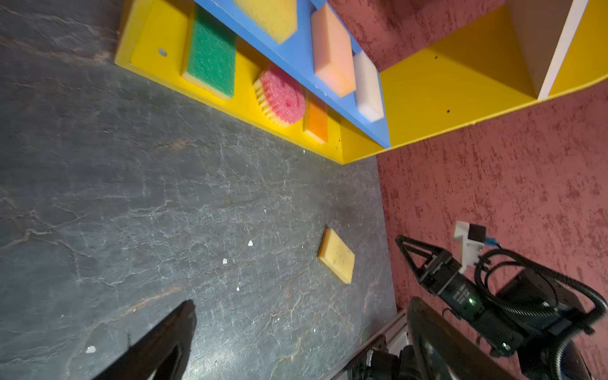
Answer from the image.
Input: Which is closer to the camera if you compare the spot at column 431, row 158 and the spot at column 529, row 73?
Output: The spot at column 529, row 73
Input: Guess how far the spot at column 365, row 22 is from the lens. Give it in cm.
Output: Approx. 54.7 centimeters
Input: Please estimate how far the spot at column 365, row 22 lies from the spot at column 529, row 73. Give it in cm.
Output: Approx. 36.1 centimeters
